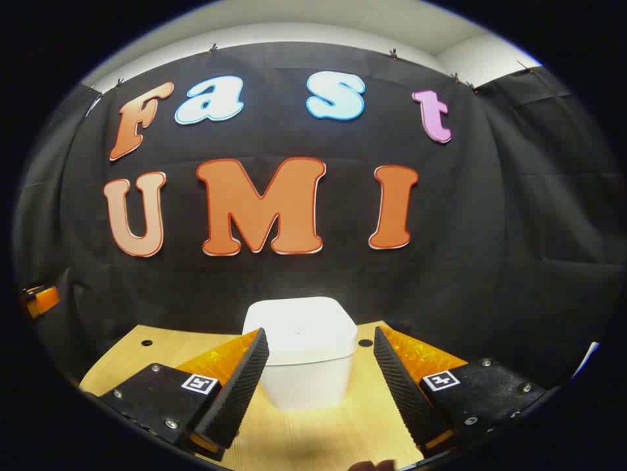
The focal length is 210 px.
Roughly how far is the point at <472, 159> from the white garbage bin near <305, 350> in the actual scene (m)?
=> 0.892 meters.
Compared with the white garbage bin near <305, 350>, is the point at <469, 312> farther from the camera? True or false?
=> True.
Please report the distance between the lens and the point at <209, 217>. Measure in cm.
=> 52.8 centimeters.
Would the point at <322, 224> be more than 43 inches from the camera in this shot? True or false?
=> False.
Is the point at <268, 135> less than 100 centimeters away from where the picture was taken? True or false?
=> True.
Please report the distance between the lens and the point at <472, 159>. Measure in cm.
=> 59.4 centimeters.
